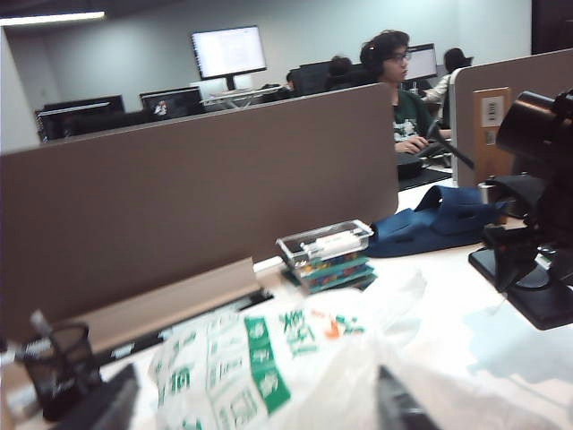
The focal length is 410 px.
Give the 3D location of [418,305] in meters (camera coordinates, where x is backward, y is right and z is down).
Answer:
(-0.660, 0.201, 0.146)

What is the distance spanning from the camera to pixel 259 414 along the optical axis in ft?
1.008

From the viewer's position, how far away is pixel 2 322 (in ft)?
2.236

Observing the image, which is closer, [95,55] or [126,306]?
[126,306]

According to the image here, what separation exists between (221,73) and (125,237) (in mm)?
3156

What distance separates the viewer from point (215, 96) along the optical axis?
413.6cm

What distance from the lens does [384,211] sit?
39.46 inches

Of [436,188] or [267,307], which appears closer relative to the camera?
[267,307]

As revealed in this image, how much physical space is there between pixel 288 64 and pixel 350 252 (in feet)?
14.704

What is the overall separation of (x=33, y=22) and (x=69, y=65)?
0.517 m

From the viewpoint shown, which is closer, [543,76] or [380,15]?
[543,76]

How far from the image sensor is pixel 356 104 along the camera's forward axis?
2.942 ft

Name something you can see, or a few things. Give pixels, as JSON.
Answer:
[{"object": "small clear box", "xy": [327, 246]}]

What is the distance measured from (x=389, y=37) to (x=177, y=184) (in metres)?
1.542

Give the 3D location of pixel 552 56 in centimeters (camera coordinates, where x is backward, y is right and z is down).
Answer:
(-103.3, 65.6, -40.4)

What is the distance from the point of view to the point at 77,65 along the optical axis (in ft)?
14.480

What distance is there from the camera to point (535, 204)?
424mm

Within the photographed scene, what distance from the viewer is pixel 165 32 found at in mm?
4497
